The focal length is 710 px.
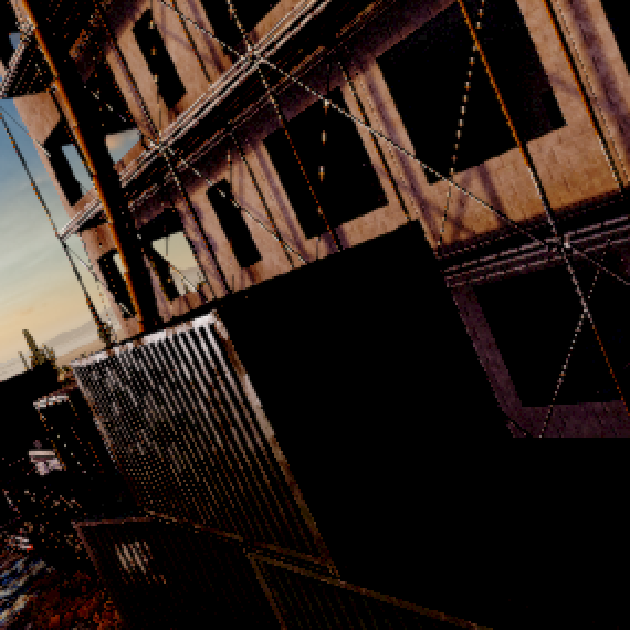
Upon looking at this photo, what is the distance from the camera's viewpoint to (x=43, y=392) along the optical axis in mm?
49542

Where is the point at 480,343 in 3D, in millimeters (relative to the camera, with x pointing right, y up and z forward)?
(2857, -456, 11779)

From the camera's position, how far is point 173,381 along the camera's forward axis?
8093 millimetres

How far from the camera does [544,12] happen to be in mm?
8302

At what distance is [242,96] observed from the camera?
12.8m

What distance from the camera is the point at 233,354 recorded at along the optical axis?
6.47m

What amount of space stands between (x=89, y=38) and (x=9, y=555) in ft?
55.9

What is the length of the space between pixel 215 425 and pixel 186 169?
1097 centimetres

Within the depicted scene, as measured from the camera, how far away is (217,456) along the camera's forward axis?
7.94m

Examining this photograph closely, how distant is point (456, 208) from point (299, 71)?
13.3 ft

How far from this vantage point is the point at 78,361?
11.1 metres

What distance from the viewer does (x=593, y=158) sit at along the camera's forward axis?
8605mm

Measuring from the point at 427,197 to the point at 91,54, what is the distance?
38.0 ft

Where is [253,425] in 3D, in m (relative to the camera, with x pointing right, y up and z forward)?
(-0.50, -0.97, 6.79)

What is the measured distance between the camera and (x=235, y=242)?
17.4 m

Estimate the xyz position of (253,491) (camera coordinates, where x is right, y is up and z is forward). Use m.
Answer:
(-0.55, -1.73, 7.52)
